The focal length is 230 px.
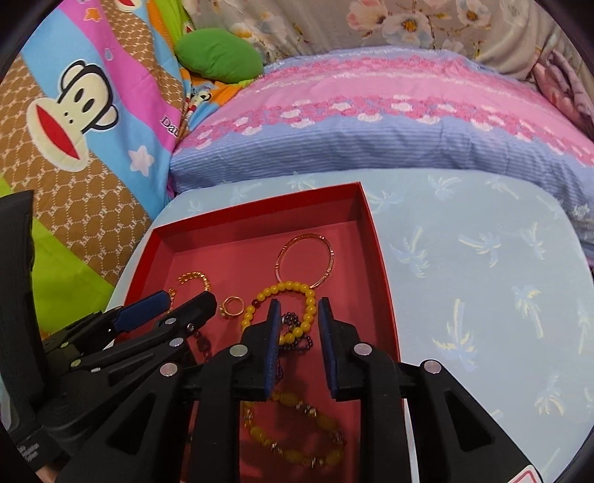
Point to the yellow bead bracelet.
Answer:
(281, 288)

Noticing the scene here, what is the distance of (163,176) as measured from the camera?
0.378 metres

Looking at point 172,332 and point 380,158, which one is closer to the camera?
point 172,332

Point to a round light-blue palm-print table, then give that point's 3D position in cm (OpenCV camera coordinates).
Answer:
[483, 297], at (15.6, 4.0, 14.5)

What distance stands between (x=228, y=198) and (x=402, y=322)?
0.890 ft

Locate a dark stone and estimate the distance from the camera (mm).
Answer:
(291, 319), 179 mm

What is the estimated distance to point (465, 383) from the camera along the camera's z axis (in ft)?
0.374

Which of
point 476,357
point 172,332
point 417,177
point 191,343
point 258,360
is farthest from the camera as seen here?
point 417,177

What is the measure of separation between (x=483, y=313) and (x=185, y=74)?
0.877 m

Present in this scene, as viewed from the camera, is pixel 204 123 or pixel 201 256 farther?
pixel 204 123

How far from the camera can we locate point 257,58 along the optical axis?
647mm

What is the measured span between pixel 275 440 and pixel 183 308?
0.381 feet

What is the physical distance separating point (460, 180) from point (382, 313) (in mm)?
206

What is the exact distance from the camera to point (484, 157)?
9.01 inches

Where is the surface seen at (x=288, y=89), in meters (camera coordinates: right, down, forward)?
(-0.025, -0.401, 0.474)

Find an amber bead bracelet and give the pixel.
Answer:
(293,435)

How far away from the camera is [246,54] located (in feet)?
1.955

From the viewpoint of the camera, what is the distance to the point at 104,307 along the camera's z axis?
25.7 centimetres

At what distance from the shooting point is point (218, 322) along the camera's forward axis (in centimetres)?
20.0

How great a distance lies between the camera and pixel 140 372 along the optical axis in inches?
2.45

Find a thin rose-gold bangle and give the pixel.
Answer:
[305,260]

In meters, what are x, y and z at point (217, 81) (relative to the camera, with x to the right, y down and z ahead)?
(-0.273, -0.568, 0.589)
